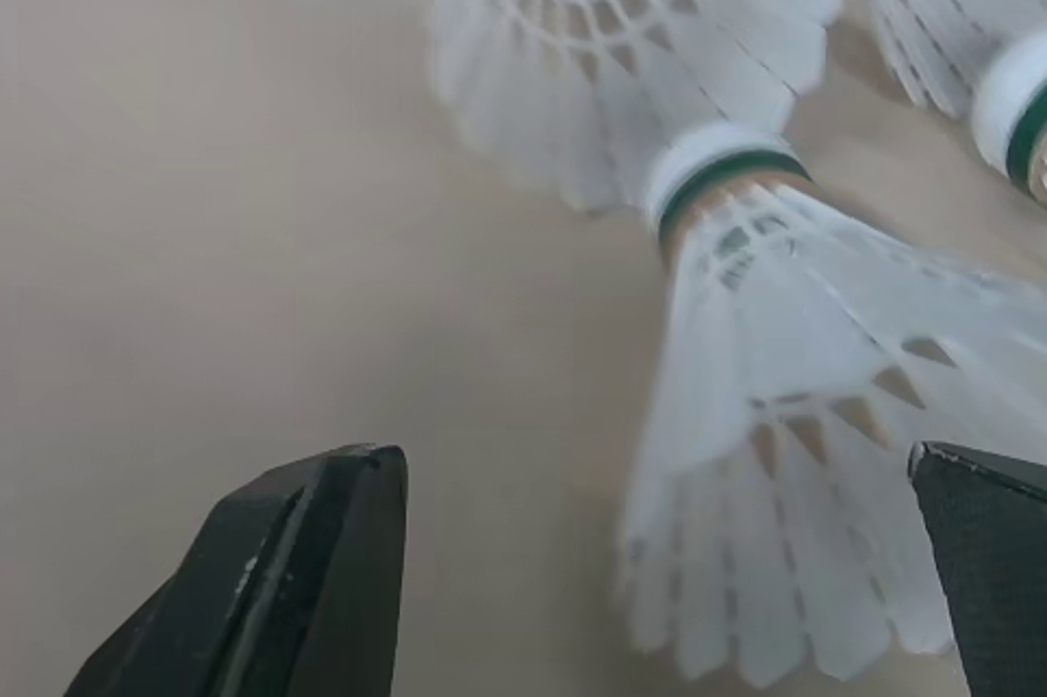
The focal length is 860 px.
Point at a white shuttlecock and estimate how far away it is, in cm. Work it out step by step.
Location: (798, 502)
Edge pixels: (736, 665), (953, 261)
Size in pixels = √((953 − 736)² + (665 − 261)²) = 459 px
Actual size ≈ 6.5 cm
Depth = focal length × actual size ÷ size in pixels = 860 × 6.5 ÷ 459 = 12.2 cm
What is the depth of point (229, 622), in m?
0.061
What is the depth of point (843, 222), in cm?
12.7
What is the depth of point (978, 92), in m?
0.158
